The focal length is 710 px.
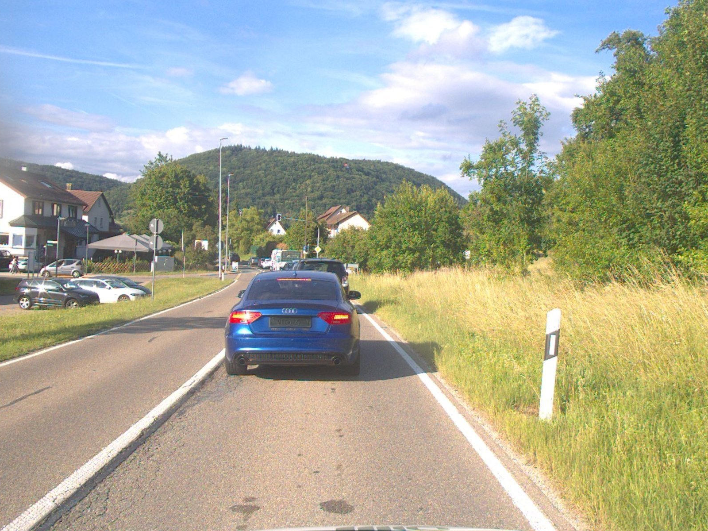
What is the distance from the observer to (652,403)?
6405mm

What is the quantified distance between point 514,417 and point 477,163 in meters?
37.6

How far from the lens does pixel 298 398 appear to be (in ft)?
26.3

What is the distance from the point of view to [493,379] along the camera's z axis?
324 inches

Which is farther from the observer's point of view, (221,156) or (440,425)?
(221,156)

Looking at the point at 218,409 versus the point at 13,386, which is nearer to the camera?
the point at 218,409

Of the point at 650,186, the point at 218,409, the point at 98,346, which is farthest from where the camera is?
the point at 650,186

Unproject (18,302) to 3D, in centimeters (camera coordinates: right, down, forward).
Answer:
(-1928, 206, 4109)

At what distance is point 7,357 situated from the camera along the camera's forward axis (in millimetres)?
10964

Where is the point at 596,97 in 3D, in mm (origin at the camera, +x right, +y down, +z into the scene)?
(7555, -4979, 22201)

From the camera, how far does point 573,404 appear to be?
23.0 ft

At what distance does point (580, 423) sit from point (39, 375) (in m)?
6.95

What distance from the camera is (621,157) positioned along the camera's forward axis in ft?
57.3

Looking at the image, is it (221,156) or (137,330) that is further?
(221,156)

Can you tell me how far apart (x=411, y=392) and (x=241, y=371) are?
240 centimetres

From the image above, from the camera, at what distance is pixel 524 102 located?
26.0 meters

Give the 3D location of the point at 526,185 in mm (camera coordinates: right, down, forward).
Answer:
(6201, -2754, 25684)

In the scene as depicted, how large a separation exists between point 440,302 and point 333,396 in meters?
13.4

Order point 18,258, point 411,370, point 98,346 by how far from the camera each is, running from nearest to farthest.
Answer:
point 411,370 < point 98,346 < point 18,258

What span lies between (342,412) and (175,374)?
129 inches

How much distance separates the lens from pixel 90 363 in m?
10.5

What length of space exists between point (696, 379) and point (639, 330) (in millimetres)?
2306

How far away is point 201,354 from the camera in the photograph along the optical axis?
11811mm
